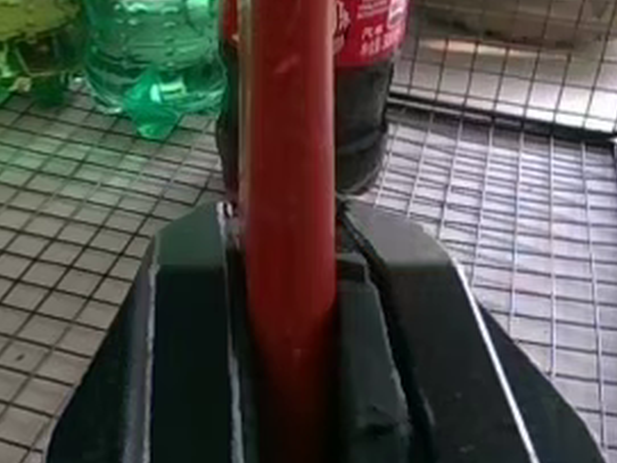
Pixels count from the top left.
Of the point at (x=347, y=343) and the point at (x=140, y=37), the shallower in depth is the point at (x=347, y=343).
The point at (x=80, y=386) and the point at (x=347, y=343) are 2.1 cm apart.
Between the point at (x=260, y=115) and the point at (x=110, y=236), the more distant from the lens is the point at (x=110, y=236).
Of the point at (x=1, y=295) and the point at (x=80, y=386), the one nearer the lens is the point at (x=80, y=386).
The camera depth at the point at (x=410, y=277) is 7.7 cm.
The straight-line distance between the point at (x=410, y=277) and the point at (x=260, y=115) is 2.0 cm.
The Euclidean distance from the point at (x=1, y=295) to the point at (x=110, y=236) measures 4.6 cm.
